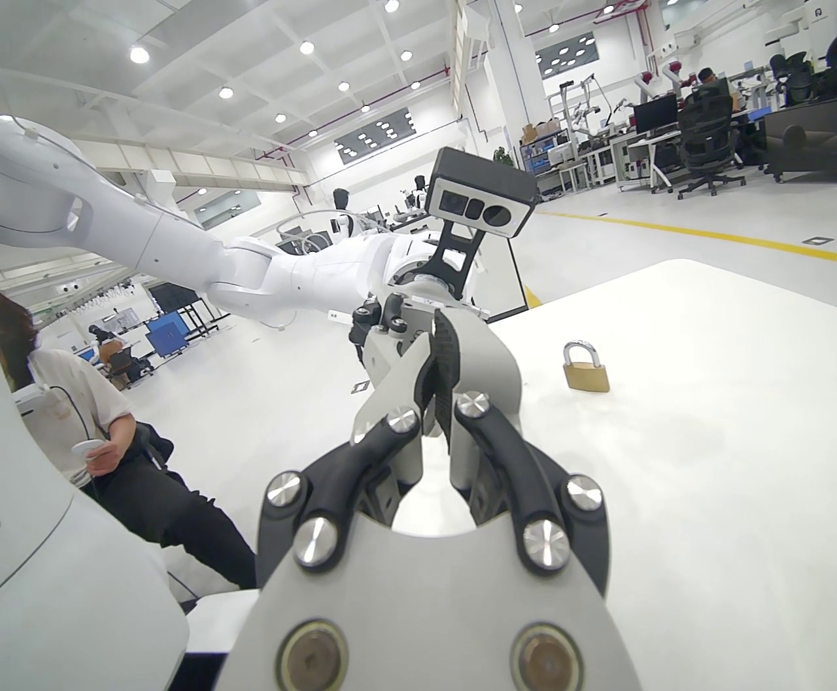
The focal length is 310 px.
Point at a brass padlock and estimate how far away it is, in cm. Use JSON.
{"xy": [588, 370], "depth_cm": 34.7}
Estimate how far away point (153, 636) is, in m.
0.263
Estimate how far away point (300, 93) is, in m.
5.436
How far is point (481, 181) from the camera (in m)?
0.193
